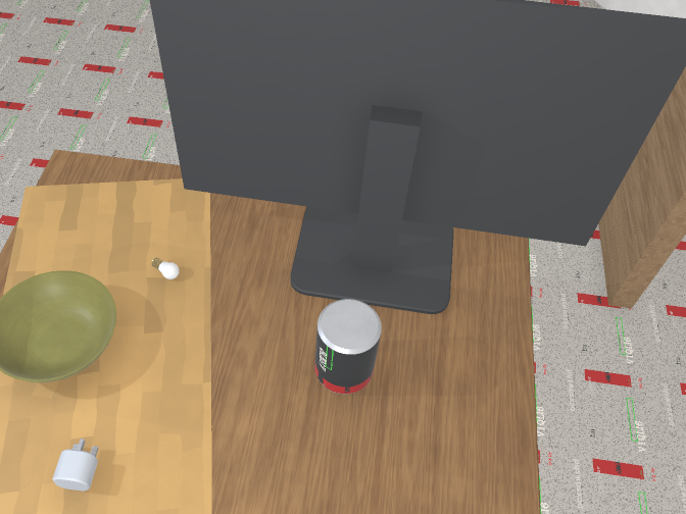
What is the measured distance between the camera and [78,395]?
2.771ft

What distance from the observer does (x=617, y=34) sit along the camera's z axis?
2.198ft

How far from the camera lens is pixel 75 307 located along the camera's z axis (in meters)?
0.909

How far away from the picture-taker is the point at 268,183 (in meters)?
0.902

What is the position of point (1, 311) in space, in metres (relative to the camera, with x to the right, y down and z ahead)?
(-0.434, 0.069, 0.867)

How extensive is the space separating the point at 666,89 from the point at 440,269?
0.376 m

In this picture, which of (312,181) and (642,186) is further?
(642,186)

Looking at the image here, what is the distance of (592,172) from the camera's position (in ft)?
2.667

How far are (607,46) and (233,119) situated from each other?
16.14 inches

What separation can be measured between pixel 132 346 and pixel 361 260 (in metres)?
0.326

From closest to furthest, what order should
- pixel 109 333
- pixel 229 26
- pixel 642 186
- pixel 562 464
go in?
pixel 229 26, pixel 109 333, pixel 562 464, pixel 642 186

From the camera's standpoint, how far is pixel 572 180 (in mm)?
826

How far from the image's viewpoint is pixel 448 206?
0.891 m

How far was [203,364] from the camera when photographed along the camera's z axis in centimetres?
88.1

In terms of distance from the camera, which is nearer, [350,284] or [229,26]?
[229,26]

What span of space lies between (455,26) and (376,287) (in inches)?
15.19

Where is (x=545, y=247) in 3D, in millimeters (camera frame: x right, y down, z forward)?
(618, -30, 2167)
